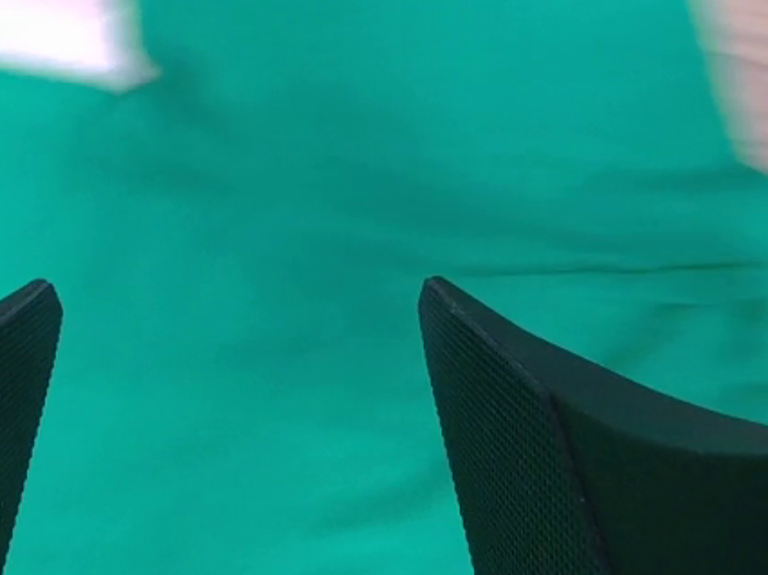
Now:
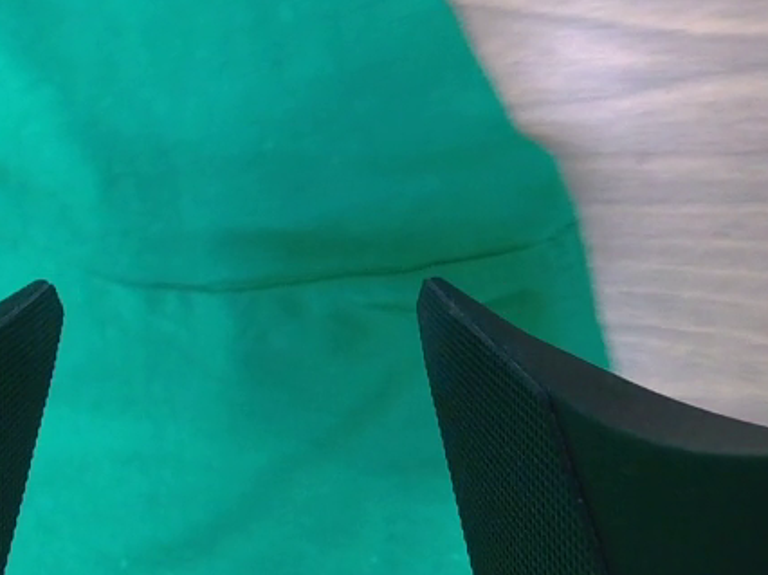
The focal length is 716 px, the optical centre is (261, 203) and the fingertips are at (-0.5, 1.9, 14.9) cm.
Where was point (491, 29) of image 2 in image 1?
[745, 78]
